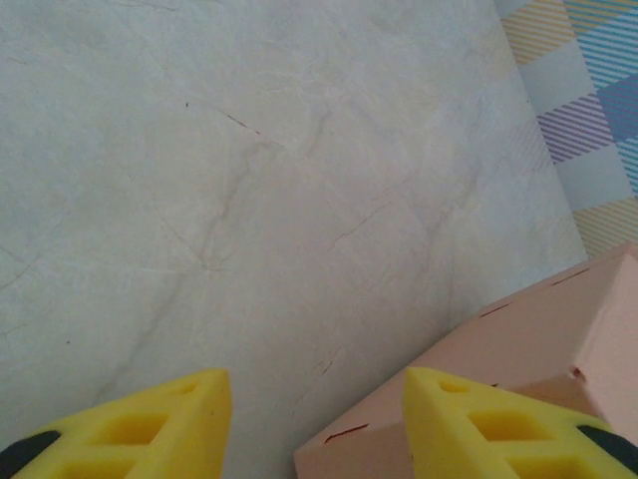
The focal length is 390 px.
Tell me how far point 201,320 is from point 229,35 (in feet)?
0.434

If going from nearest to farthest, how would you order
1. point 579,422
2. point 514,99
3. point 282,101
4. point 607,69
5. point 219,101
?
point 579,422, point 219,101, point 282,101, point 514,99, point 607,69

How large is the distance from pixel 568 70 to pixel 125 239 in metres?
0.730

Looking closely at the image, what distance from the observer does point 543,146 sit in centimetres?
58.8

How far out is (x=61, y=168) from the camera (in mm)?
118

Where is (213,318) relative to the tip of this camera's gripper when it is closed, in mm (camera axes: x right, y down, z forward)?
(-37, -7, 48)

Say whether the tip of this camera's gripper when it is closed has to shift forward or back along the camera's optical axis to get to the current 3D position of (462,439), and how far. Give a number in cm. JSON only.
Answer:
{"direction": "back", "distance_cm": 3.2}

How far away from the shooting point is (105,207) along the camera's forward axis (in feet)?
0.407

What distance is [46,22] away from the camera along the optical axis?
12.6 centimetres

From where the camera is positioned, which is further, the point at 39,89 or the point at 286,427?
the point at 286,427

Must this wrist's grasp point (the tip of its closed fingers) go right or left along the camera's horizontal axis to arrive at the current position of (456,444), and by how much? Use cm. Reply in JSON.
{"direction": "right", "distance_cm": 2.2}

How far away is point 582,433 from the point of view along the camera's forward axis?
0.061 metres

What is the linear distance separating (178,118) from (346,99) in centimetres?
11.9

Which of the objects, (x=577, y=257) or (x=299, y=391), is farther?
(x=577, y=257)

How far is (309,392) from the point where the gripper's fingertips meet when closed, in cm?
7.5

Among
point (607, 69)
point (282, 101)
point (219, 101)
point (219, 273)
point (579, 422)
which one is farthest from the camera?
point (607, 69)

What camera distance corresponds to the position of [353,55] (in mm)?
258

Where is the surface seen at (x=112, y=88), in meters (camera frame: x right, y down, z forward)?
(-0.070, -0.053, 0.136)

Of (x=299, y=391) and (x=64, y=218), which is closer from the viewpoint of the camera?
(x=64, y=218)

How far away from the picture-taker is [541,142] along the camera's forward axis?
583 mm

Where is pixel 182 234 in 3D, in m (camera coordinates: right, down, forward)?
(-0.047, -0.002, 0.141)

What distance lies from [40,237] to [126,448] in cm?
7.8

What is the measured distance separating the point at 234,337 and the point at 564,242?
1.755ft

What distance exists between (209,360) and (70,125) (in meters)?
0.089

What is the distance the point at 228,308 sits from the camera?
14.6 centimetres

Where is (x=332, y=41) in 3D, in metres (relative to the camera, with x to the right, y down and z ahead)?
(0.012, -0.125, 0.244)

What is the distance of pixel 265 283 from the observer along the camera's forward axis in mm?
161
